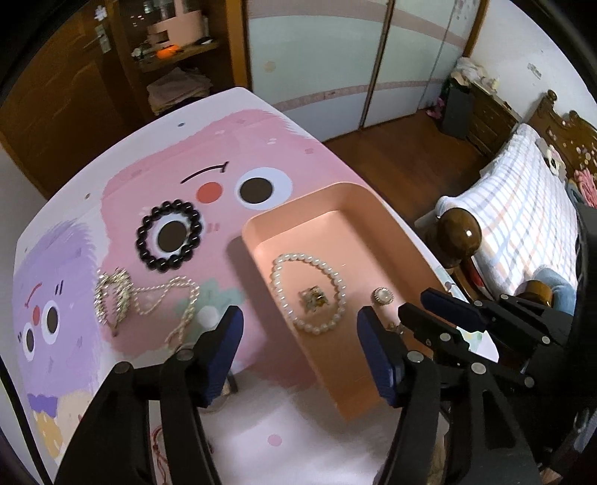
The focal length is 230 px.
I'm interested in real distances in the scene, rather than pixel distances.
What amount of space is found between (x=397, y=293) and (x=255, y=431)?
0.607 ft

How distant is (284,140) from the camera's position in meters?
0.30

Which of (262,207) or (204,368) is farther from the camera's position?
(262,207)

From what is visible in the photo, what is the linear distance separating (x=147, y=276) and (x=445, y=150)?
1910mm

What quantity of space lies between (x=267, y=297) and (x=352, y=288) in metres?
0.08

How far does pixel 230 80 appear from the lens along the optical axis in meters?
0.64

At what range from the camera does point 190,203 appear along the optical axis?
0.23m

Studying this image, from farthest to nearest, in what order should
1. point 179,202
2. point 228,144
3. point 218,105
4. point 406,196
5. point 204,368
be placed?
point 406,196, point 218,105, point 228,144, point 179,202, point 204,368

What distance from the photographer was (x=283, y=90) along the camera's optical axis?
31.03 inches

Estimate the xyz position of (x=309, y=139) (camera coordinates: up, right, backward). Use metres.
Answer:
(0.165, 0.018, -0.305)

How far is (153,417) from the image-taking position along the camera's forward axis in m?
0.15

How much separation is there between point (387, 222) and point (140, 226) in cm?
27.9

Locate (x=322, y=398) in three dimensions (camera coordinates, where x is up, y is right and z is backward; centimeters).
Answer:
(-12.4, 2.2, -16.8)

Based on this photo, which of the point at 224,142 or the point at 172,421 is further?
the point at 224,142

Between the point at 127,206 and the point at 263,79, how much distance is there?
29.73 inches

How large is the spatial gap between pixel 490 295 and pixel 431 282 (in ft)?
1.39

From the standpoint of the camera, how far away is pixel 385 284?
21.3cm

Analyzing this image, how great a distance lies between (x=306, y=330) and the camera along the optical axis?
18.9 cm

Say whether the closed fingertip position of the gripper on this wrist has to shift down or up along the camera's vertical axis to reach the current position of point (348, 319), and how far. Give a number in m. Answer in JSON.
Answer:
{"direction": "down", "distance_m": 0.025}

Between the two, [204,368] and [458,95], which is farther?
[458,95]

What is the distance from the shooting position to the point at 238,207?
248 millimetres

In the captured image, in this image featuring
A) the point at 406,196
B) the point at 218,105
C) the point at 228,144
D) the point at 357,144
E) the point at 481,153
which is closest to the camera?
the point at 228,144

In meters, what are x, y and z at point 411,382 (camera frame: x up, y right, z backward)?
(-0.043, 0.038, -0.061)

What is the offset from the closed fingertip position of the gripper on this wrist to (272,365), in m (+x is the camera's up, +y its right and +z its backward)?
(-0.061, -0.021, -0.050)

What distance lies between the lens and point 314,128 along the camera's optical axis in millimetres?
1103

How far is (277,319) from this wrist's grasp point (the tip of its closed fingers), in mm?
73

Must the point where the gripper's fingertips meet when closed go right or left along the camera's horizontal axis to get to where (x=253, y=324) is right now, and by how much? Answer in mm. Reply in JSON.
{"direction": "left", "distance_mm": 39}
